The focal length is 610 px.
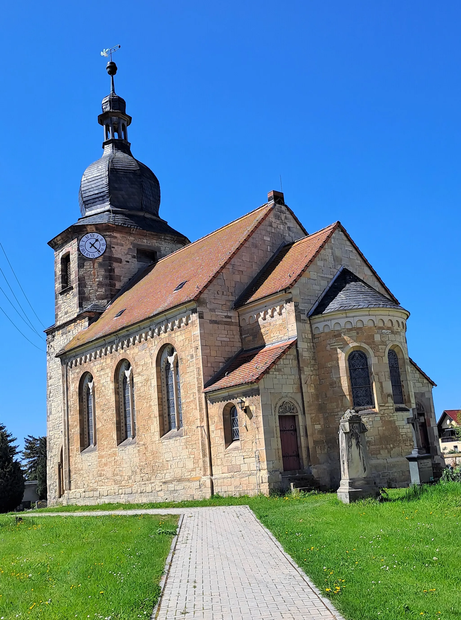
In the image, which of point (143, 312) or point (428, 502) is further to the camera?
point (143, 312)

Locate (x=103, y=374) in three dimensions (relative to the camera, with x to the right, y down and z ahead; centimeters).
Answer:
(-559, 283, 2691)

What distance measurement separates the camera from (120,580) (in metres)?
8.26

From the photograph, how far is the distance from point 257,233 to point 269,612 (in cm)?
1884

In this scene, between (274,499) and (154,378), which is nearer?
(274,499)

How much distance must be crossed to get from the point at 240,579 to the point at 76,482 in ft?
71.7

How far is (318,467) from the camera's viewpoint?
19.7 m

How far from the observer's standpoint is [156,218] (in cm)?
3484

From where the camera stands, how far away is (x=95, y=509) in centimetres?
2323

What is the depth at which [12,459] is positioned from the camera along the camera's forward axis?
124ft

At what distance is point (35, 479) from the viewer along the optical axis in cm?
5062

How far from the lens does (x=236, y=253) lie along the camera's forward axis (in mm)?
23500

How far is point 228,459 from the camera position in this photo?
19734mm

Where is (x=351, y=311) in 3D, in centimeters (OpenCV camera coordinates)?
(408, 5, 2053)

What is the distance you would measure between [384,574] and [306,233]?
1981 centimetres

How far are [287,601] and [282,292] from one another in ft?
48.2

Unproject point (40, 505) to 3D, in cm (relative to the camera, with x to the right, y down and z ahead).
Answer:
(-1056, 1086, 3394)

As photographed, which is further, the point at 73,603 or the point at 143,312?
the point at 143,312

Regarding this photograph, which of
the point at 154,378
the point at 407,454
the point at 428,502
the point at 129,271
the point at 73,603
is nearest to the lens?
the point at 73,603

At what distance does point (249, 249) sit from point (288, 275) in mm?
2711

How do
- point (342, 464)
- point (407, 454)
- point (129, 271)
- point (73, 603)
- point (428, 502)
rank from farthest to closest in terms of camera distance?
1. point (129, 271)
2. point (407, 454)
3. point (342, 464)
4. point (428, 502)
5. point (73, 603)

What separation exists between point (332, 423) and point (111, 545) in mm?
10404

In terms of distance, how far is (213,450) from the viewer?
2036 centimetres
